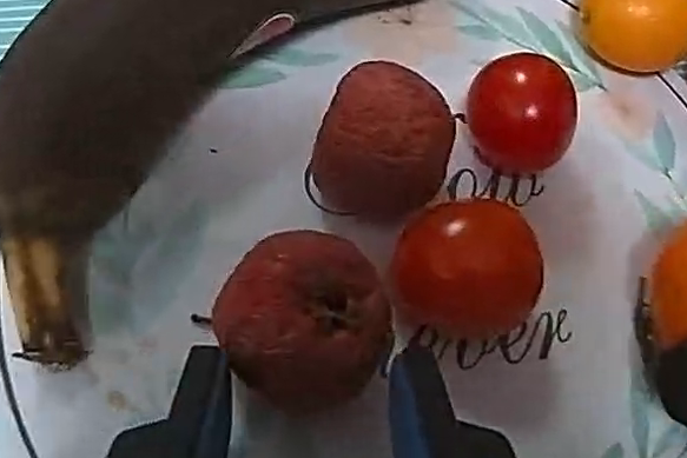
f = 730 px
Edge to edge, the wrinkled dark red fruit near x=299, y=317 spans 31 mm.
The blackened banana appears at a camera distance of 135 mm.
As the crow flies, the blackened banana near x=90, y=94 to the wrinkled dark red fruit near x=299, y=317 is 59 mm.
